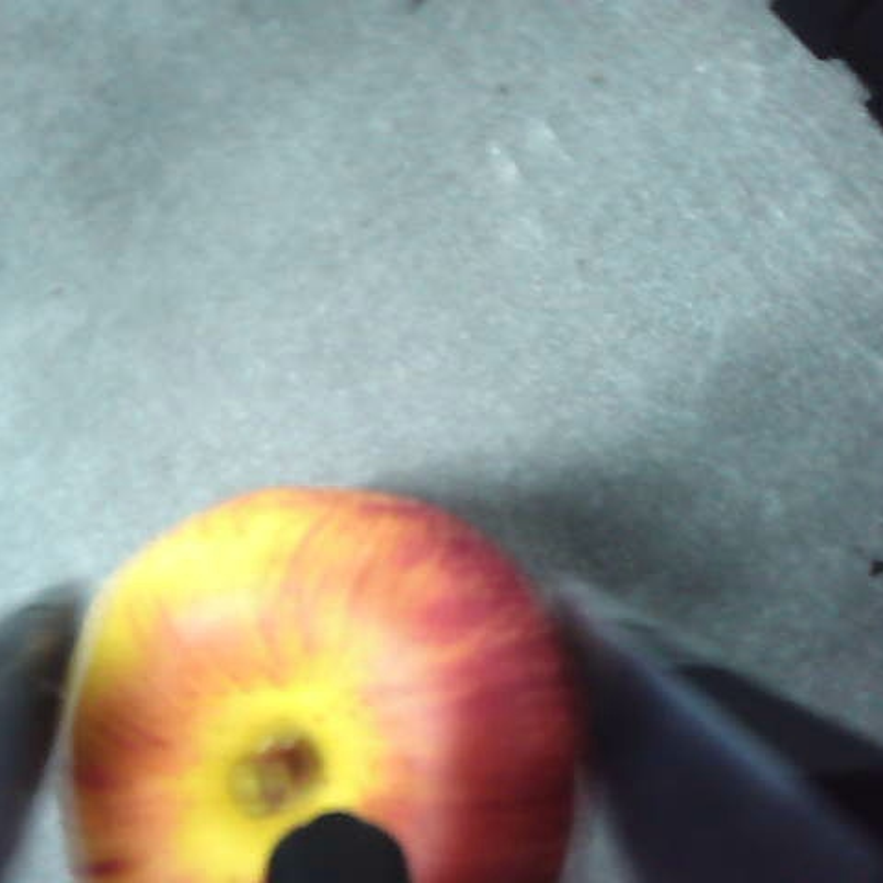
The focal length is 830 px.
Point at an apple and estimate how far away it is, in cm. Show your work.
Location: (315, 652)
Edges: (70, 685), (571, 685)
Size in the image = 571 - 70 = 501 px
Actual size: about 6.1 cm
Distance from the camera = focal length * actual size / size in the image = 830 * 6.1 / 501 = 10.1 cm
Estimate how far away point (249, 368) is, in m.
0.17
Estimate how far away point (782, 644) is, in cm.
15.1
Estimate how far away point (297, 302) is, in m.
0.17
